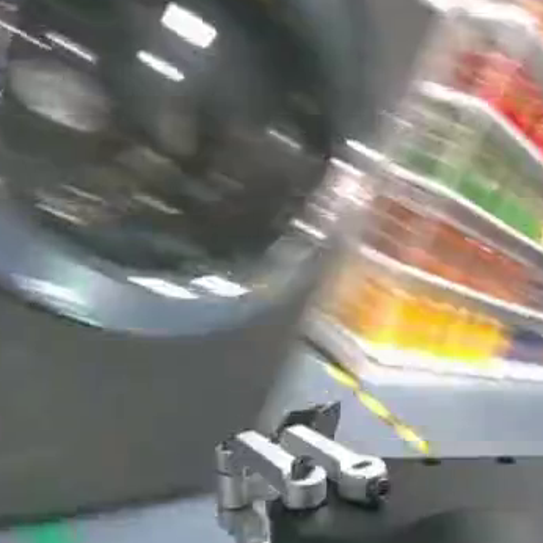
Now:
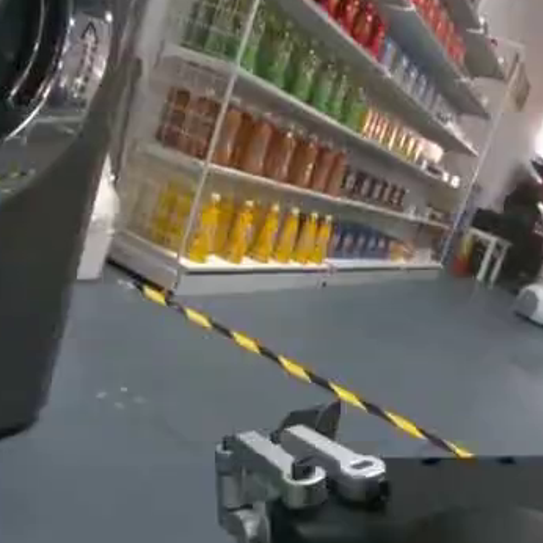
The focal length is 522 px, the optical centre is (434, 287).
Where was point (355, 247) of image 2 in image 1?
[526, 355]
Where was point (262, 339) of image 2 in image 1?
[428, 438]
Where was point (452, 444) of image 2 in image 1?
out of view
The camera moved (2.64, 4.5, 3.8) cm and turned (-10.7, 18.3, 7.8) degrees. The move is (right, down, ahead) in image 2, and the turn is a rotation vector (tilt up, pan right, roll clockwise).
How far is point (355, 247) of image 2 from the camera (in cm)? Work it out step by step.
Same point in image 1: (526, 355)
Lens distortion: small
With the camera's turn undone = (526, 355) rotated by (10.7, -18.3, -7.8) degrees = (359, 255)
Shift in y = 255 - 247 = 8 px, too small to triangulate
Depth by eye: about 298.6 cm
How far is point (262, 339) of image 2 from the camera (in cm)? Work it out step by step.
Same point in image 1: (428, 438)
Lens distortion: small
With the camera's turn undone = (428, 438) rotated by (10.7, -18.3, -7.8) degrees = (273, 352)
Shift in y = 352 - 339 = 13 px
Pixels from centre = 352 - 287 = 65 px
Depth = (focal length * move down - pixels from centre * move ahead) / shift = (522 * 4.5 - 65 * 3.8) / 13 = (2349 - 247) / 13 = 2102 / 13 = 161.7 cm
